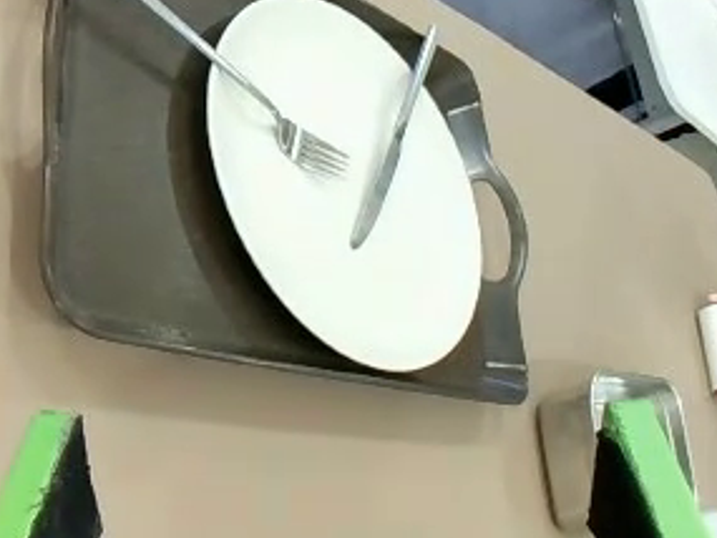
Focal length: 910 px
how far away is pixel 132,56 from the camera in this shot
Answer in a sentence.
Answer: Pixel 132,56 is at a depth of 48.6cm.
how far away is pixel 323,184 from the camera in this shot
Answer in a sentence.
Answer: Pixel 323,184 is at a depth of 56.5cm.
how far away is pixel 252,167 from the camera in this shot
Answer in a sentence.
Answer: Pixel 252,167 is at a depth of 51.7cm.
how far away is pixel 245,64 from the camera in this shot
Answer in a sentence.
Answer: Pixel 245,64 is at a depth of 53.4cm.
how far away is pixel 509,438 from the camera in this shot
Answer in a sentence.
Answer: Pixel 509,438 is at a depth of 66.0cm.
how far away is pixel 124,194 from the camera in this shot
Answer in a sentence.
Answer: Pixel 124,194 is at a depth of 45.8cm.
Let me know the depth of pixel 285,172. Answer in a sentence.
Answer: Pixel 285,172 appears at a camera distance of 54.2cm.
